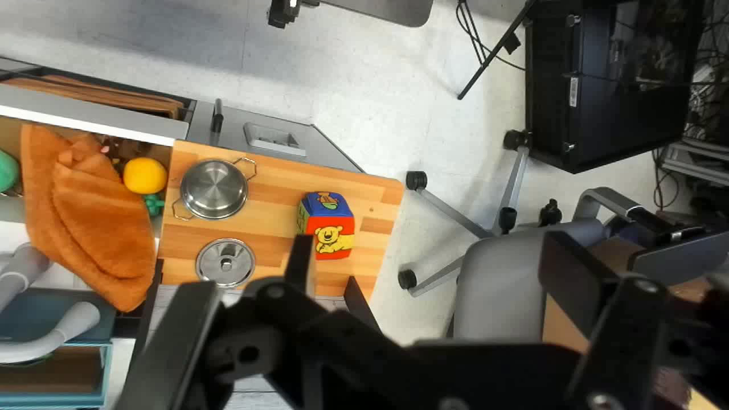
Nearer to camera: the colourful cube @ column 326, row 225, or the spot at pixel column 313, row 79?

colourful cube @ column 326, row 225

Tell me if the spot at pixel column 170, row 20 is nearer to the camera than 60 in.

Yes

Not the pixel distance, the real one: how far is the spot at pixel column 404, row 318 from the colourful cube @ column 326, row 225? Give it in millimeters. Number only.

1339

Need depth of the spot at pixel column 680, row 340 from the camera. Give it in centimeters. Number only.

11.5

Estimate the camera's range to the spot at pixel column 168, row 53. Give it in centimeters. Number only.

114.1

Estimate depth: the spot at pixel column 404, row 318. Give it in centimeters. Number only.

185.5

